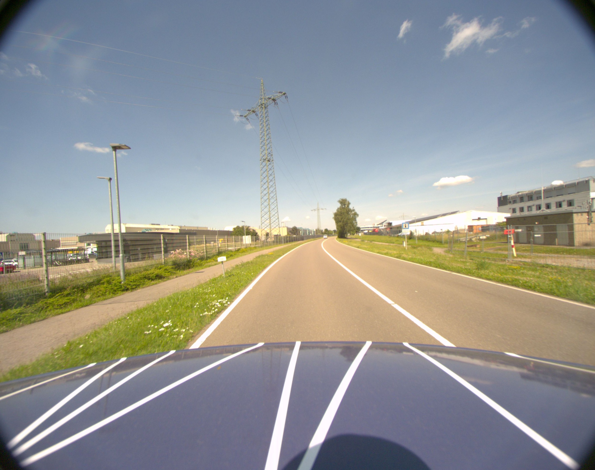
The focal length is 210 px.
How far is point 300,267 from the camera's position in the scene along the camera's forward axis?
10.9m

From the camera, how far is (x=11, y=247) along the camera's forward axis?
16.7 feet

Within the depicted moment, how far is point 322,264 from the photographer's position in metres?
11.7

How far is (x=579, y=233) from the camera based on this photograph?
1886 centimetres

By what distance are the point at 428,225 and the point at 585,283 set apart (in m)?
70.2

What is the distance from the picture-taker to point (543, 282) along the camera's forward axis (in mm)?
6340

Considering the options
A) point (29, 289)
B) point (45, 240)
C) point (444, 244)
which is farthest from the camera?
point (444, 244)

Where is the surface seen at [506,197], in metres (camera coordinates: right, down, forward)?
(78.23, -14.86, 78.71)

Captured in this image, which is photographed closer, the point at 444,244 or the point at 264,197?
the point at 444,244

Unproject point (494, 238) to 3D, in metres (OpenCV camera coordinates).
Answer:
(29.41, 0.14, 31.32)

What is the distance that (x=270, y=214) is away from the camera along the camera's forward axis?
61522 mm

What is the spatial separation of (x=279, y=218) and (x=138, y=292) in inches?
2065

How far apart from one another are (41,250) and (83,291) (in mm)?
1634

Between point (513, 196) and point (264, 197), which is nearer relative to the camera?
point (264, 197)

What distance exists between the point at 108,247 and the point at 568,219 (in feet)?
111

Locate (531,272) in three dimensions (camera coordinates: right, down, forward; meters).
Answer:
(9.04, 1.36, 8.13)

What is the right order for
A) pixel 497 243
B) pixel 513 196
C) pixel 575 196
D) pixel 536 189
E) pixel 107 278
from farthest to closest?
pixel 513 196
pixel 536 189
pixel 575 196
pixel 497 243
pixel 107 278

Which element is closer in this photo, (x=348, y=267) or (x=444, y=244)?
(x=348, y=267)

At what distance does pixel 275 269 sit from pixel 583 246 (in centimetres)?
2779

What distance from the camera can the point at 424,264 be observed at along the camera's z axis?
33.1 feet

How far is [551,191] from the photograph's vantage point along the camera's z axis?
6198 cm

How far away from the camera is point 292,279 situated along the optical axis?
803 cm

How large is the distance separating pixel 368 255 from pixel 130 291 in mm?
13846
